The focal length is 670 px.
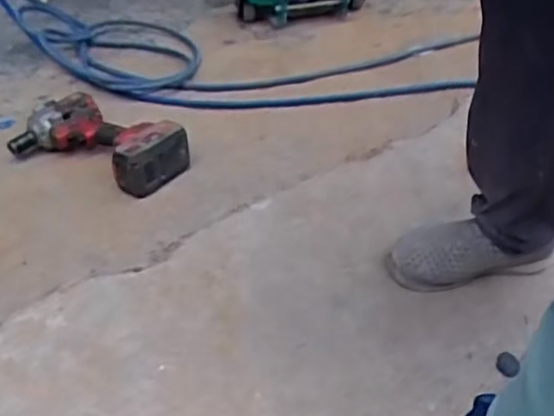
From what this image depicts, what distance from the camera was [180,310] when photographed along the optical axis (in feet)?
2.75

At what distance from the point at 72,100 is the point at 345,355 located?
619 mm

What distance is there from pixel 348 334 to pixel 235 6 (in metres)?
0.94

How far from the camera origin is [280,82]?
4.172 ft

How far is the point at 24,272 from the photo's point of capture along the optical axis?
0.88m

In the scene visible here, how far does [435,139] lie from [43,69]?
76.6 centimetres

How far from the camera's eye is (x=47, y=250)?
90.4 centimetres

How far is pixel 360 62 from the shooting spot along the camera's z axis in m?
1.34

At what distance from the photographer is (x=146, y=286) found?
86.2cm

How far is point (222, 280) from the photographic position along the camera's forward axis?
883 millimetres

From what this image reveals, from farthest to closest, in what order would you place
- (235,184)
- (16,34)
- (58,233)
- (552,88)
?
1. (16,34)
2. (235,184)
3. (58,233)
4. (552,88)

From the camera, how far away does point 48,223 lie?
952 millimetres

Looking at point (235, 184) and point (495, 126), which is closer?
point (495, 126)

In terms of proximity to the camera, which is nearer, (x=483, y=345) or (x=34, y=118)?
(x=483, y=345)

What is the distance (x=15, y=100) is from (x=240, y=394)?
719mm

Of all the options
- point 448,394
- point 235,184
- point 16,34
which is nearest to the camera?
point 448,394

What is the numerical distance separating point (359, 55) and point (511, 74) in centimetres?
67.6

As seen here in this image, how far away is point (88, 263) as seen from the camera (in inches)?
35.08

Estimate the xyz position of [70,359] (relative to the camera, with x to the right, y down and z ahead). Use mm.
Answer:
(-237, 174, 769)

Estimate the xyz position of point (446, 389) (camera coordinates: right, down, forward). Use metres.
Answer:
(0.202, 0.217, 0.793)

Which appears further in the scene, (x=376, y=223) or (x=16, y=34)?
(x=16, y=34)

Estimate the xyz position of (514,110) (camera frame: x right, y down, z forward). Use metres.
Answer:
(0.259, -0.106, 0.721)

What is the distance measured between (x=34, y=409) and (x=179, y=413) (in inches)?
6.07
